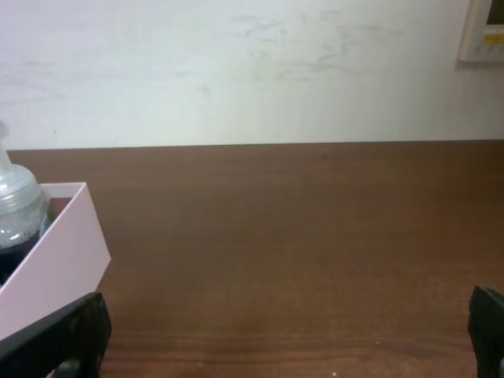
the bottle located at (x=13, y=215) sideways distance from gripper ... 20 cm to the left.
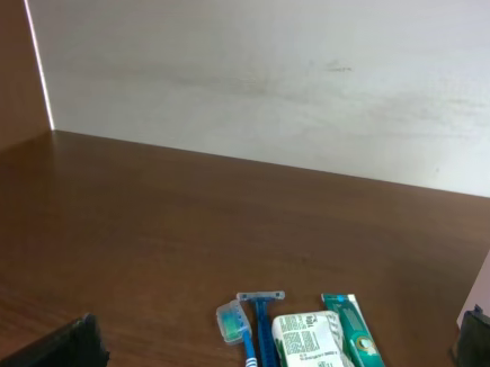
the toothbrush located at (x=233, y=324) sideways distance from gripper ... 4 cm to the left.
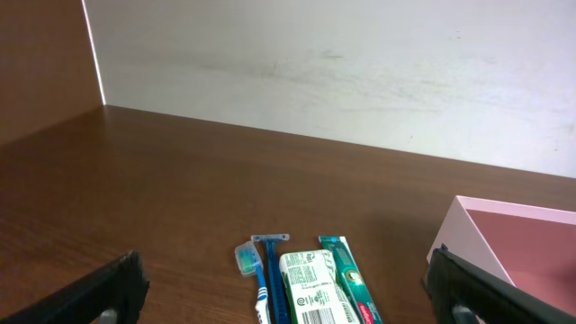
the green toothpaste box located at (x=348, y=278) sideways distance from gripper ... 6 cm to the right.
